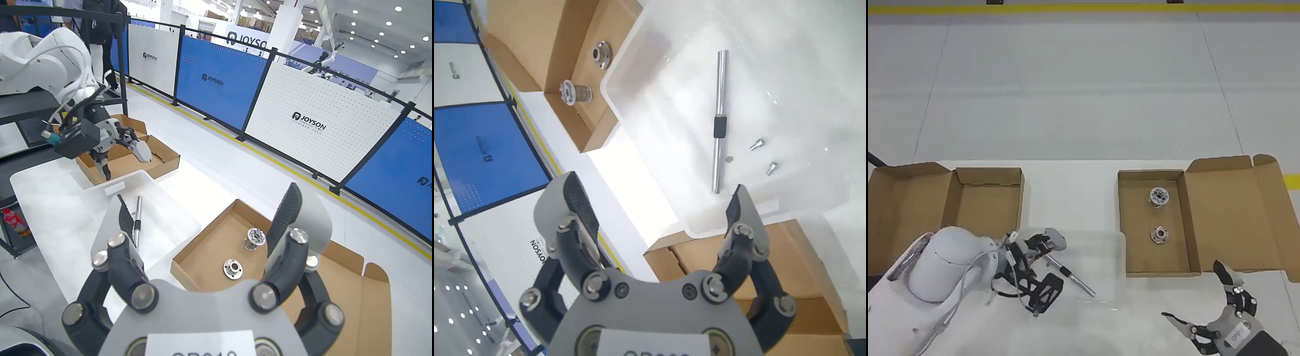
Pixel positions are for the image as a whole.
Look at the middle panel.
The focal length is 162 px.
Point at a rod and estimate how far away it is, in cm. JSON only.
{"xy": [722, 84], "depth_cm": 23.2}
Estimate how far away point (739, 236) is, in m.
0.08
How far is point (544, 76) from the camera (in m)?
0.39
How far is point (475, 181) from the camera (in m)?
1.46
